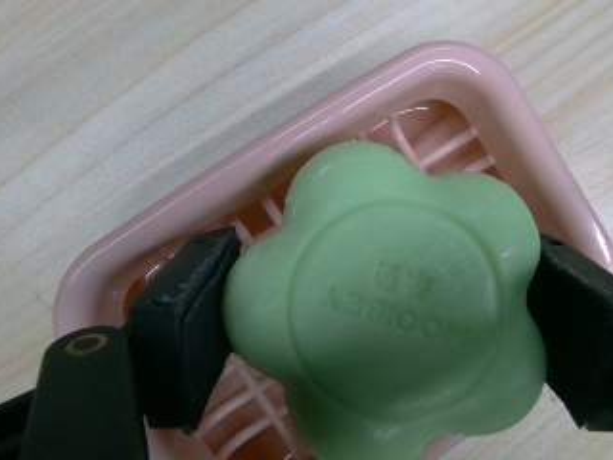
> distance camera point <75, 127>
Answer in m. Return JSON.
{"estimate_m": 0.126}
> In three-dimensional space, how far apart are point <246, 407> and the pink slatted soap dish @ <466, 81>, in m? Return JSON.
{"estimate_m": 0.110}
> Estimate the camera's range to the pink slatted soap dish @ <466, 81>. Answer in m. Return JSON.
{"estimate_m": 0.099}
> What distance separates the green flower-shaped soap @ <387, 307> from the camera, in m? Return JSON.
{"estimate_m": 0.071}
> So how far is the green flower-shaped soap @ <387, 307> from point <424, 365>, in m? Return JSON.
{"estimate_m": 0.012}
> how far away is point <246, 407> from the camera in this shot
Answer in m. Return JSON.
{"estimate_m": 0.126}
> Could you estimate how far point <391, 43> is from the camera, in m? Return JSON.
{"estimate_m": 0.128}
